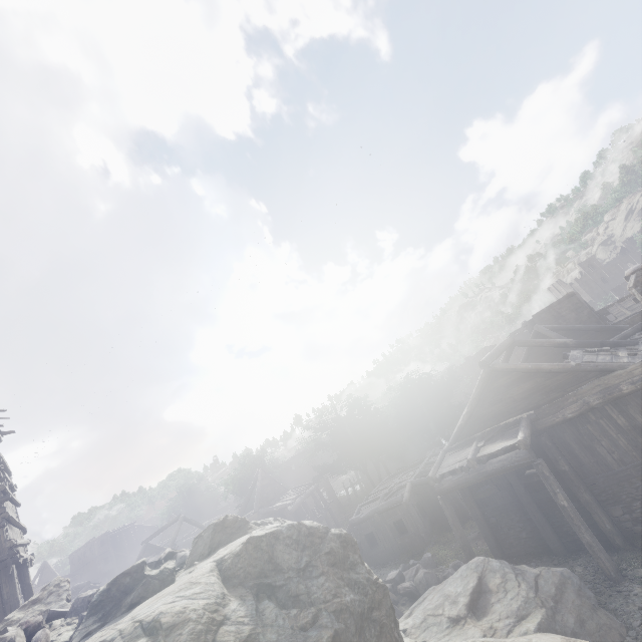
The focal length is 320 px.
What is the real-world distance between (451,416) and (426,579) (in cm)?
2281

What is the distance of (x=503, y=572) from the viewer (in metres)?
10.8

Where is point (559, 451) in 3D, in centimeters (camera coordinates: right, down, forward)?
(969, 533, 1306)

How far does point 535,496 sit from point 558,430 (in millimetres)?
3036

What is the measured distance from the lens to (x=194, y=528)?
47.2m

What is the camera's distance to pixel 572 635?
28.5 feet

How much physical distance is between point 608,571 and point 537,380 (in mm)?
6455

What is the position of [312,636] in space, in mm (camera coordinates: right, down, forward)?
(-131, 4830, 4914)

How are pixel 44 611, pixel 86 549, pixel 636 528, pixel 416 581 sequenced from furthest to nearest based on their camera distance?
pixel 86 549 → pixel 416 581 → pixel 636 528 → pixel 44 611

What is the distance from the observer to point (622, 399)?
11875 millimetres

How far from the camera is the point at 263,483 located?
3044 centimetres

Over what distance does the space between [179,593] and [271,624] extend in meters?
1.55

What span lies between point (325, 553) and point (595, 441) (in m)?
12.0

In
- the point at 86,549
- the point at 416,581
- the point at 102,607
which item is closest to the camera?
the point at 102,607

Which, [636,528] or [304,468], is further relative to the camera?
[304,468]

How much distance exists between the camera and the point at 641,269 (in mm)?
13586

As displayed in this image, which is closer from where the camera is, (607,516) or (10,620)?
(10,620)

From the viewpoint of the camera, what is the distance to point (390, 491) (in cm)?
2308

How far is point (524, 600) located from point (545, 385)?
7.64 metres

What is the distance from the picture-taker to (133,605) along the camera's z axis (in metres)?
5.70

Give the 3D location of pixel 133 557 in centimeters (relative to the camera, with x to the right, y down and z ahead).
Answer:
(-3302, 4170, 5666)

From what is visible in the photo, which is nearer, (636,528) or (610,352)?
(636,528)

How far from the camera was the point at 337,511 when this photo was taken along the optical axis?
43125 millimetres
